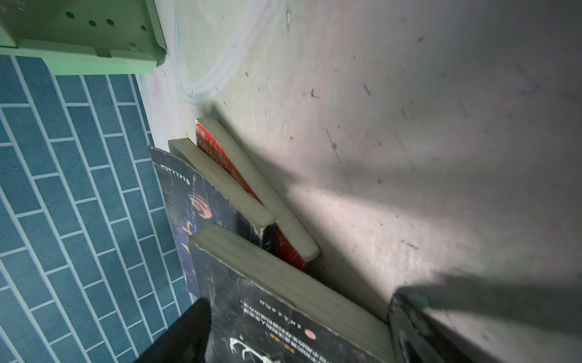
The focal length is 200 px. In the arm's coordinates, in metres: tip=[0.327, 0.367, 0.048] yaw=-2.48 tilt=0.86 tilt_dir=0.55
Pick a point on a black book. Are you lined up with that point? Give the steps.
Black book: pixel (282, 319)
Spot straight below the gripper: (295, 304)
Error right in the image: about -0.001 m
Error up in the image: about -0.005 m
Image right, in the arm's axes = (cos(yaw), sin(yaw)) = (cos(-2.48), sin(-2.48)) = (-0.789, -0.614)
Image up, in the arm's axes = (-sin(yaw), cos(yaw)) = (0.614, -0.789)
Move = error right * image right + error up * image up = -0.001 * (-0.789, -0.614) + (-0.005) * (0.614, -0.789) = (-0.002, 0.005) m
Goal = tip + move = (0.327, 0.367) + (-0.002, 0.005) = (0.325, 0.372) m
Length of the move = sqrt((-0.002)^2 + 0.005^2) = 0.005 m
Lined up (within 0.02 m)? 0.005 < 0.02, so yes
